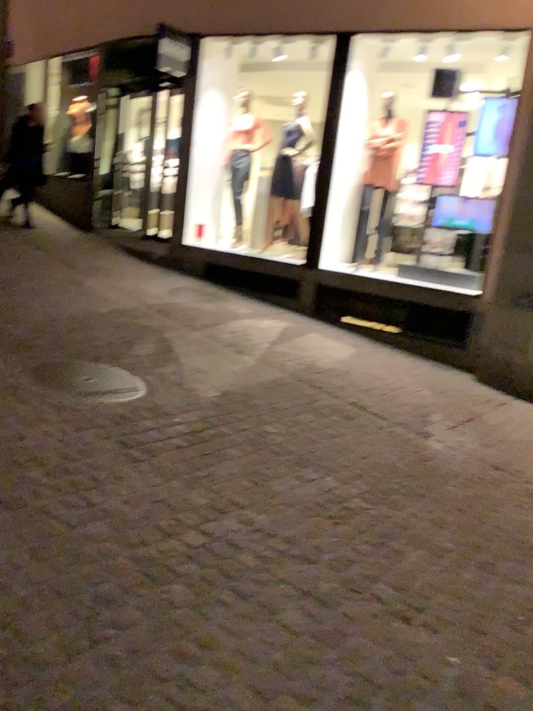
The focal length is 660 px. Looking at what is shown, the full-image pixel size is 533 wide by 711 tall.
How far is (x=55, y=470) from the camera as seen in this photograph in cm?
275

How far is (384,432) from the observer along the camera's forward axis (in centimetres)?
442

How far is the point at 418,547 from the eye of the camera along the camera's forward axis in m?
2.94

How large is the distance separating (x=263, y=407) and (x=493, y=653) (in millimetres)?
2235

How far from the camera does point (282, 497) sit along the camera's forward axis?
307 cm

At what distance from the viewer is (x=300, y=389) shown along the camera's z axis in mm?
4884

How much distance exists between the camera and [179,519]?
8.60 feet

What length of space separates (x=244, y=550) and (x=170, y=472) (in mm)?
649

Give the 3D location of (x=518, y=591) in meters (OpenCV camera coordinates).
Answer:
(1.06, 0.99, 2.79)

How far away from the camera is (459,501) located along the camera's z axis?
141 inches

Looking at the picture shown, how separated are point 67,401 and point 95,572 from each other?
1.53 metres

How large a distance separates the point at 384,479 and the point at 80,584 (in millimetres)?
1972

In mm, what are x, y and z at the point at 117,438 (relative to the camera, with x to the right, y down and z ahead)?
(-730, 409, 3233)

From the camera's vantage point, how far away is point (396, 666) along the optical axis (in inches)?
82.4

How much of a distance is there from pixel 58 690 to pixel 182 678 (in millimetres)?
328

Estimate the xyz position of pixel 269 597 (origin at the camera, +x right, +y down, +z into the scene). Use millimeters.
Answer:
(11, 826, 2274)

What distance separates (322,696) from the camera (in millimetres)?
1884
